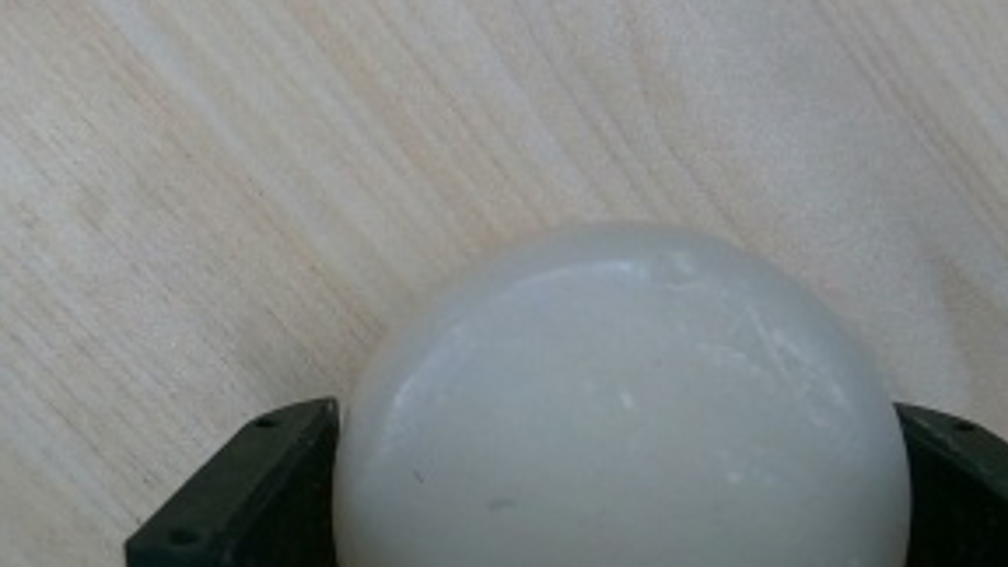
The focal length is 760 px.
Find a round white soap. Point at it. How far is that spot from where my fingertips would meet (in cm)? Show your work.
Where the fingertips would meet: at (594, 442), depth ≈ 11.2 cm
Round white soap: at (624, 495), depth ≈ 7.5 cm
Forward = object depth − fingertip depth = 7.5 − 11.2 = -3.7 cm
Right of the fingertips ≈ 0.0 cm
Down from the fingertips ≈ 0.3 cm
Distance = √(forward² + right² + down²) = √((-3.7)² + 0.0² + 0.3²) = 3.7 cm
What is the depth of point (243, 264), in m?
0.11
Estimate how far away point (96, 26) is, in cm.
10.4
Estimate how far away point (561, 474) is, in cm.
7.5
